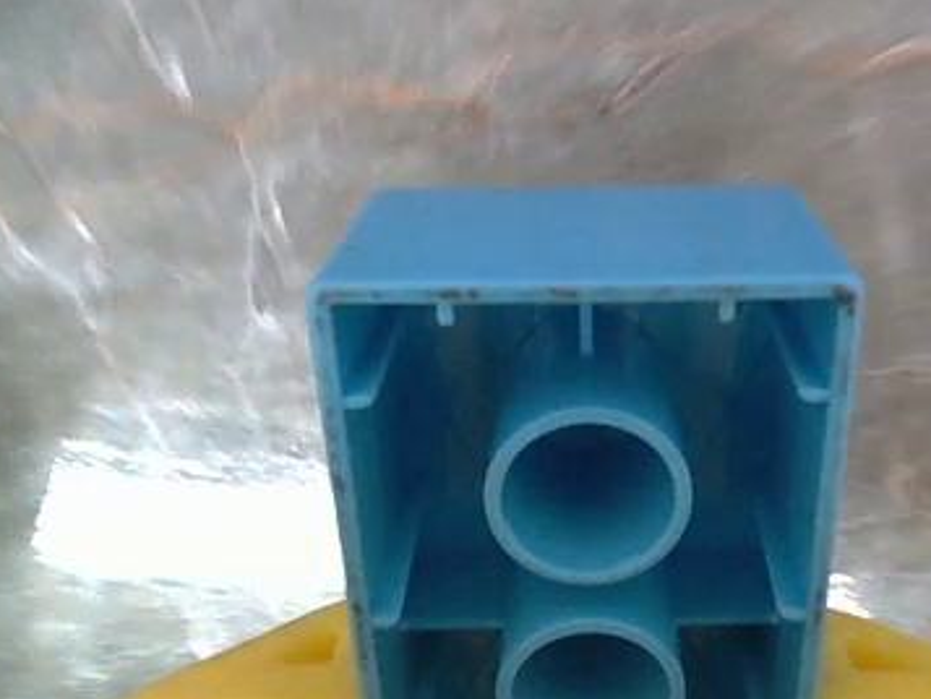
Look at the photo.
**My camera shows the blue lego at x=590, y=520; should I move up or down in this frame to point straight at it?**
Up

